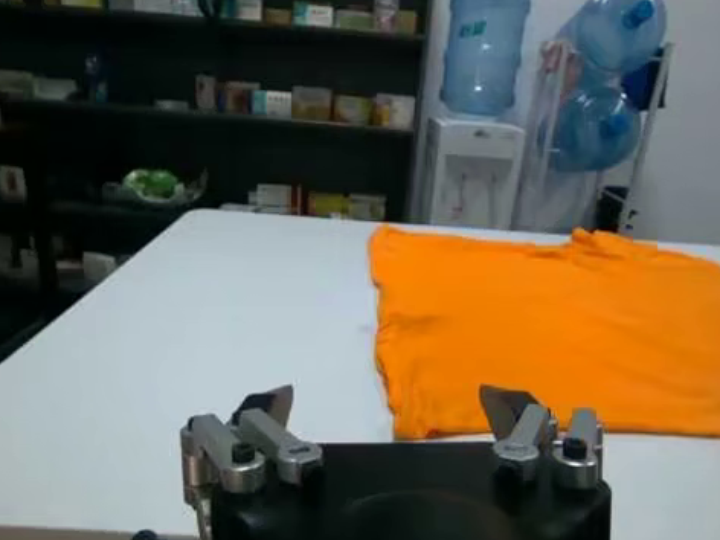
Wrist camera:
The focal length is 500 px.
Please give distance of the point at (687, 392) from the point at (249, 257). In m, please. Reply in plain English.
I get 0.48 m.
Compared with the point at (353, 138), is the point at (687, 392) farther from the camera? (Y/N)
N
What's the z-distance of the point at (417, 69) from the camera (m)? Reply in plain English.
1.97 m.
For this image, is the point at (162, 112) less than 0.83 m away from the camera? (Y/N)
N
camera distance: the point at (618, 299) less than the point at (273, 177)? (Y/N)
Y
